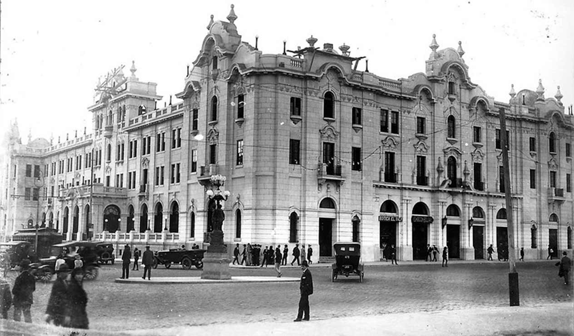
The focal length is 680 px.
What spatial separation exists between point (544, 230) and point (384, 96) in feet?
43.9

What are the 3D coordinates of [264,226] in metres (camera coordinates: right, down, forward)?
(-1.30, 3.48, 40.12)

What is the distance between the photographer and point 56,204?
45.1 m

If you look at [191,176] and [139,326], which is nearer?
[139,326]

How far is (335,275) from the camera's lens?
25922 mm

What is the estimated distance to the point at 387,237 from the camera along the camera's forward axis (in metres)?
46.1

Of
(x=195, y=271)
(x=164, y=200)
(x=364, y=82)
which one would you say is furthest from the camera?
(x=164, y=200)

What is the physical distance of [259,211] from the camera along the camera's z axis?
4050 cm

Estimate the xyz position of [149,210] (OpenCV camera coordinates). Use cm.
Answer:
(-1048, 326, 5150)

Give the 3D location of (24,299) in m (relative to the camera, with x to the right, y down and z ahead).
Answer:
(-5.52, 2.77, 14.25)

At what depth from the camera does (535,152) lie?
1312 inches

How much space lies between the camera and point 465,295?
894 inches

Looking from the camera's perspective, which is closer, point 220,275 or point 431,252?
point 220,275

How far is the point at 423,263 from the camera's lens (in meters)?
43.3

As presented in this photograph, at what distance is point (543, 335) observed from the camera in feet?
51.2

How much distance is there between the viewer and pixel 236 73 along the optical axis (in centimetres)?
4091

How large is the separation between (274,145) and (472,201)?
632 inches

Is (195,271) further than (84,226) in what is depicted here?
No

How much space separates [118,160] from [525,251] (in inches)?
1282

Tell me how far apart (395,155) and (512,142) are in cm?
1040

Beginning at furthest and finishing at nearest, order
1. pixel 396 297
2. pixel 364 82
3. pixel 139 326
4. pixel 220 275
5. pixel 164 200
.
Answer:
1. pixel 164 200
2. pixel 364 82
3. pixel 220 275
4. pixel 396 297
5. pixel 139 326

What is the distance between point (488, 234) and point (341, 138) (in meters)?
12.9

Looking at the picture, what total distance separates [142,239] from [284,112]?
532 inches
